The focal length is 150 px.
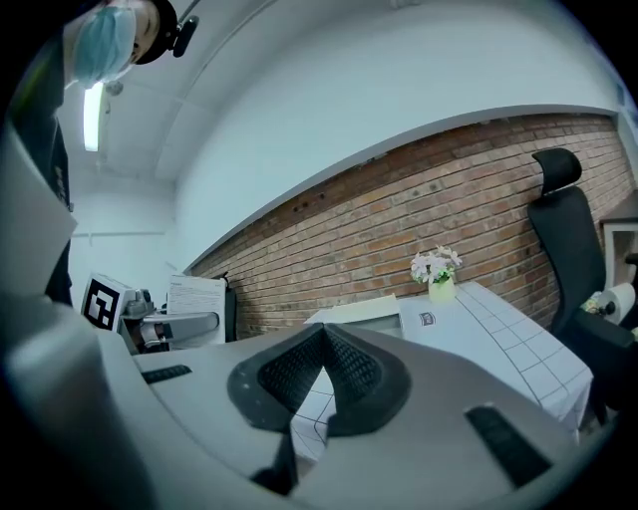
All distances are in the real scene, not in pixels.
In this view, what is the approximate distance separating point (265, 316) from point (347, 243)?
900 mm

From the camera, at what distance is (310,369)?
0.285ft

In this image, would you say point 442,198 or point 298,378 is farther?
point 442,198

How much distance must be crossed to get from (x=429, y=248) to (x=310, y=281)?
2.154 ft

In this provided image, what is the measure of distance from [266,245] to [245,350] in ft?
3.510

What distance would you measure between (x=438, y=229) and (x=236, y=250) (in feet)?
4.855

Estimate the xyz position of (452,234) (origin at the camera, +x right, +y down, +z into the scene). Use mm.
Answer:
(572, -79, 532)

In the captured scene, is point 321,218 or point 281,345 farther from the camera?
point 321,218

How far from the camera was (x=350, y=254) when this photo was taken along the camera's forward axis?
0.769 meters

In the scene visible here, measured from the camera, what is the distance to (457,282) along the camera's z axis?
0.531 m

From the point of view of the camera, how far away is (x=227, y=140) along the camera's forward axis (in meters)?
1.106

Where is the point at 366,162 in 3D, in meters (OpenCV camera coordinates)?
(0.235, -0.461, 0.689)

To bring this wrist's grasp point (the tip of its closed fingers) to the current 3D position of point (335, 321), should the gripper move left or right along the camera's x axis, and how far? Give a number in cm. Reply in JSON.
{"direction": "right", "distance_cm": 5.8}

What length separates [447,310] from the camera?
397mm

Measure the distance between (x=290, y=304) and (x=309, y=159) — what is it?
0.893m

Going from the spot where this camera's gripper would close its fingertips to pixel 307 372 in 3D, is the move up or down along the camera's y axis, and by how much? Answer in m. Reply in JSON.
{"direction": "down", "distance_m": 0.025}

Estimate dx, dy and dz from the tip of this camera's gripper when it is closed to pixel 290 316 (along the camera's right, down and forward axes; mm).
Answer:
(-204, 397, 899)

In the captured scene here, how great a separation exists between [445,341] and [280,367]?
42.1cm

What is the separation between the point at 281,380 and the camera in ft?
0.207

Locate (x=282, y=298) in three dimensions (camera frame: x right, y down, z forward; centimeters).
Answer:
(-26.9, 32.6, 102.8)

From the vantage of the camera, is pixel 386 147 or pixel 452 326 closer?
pixel 452 326

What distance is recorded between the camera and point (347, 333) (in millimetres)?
91

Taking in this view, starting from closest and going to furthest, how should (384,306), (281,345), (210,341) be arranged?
(281,345) < (210,341) < (384,306)

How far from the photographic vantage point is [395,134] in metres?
0.489

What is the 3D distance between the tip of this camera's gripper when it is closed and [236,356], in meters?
0.058

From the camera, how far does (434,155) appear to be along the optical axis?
0.529m

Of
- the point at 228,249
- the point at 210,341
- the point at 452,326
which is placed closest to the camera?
the point at 210,341
